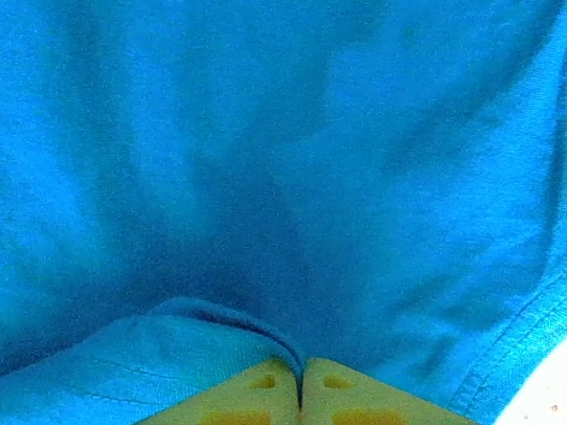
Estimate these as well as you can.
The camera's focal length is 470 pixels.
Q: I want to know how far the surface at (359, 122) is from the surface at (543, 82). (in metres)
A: approx 0.054 m
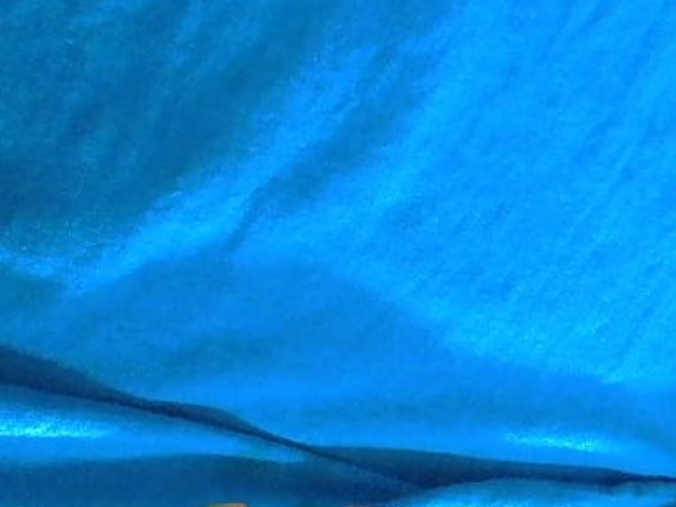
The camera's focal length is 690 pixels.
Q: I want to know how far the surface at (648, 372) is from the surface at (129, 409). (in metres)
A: approx 0.178 m
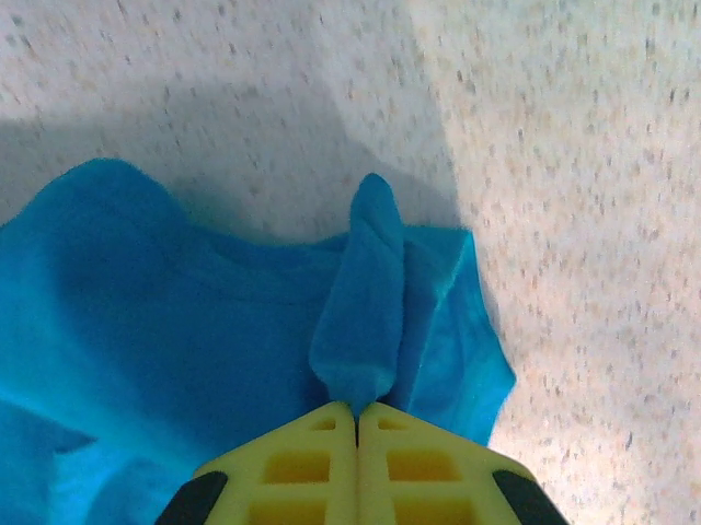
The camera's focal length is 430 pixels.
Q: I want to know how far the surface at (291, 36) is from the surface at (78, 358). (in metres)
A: approx 0.157 m
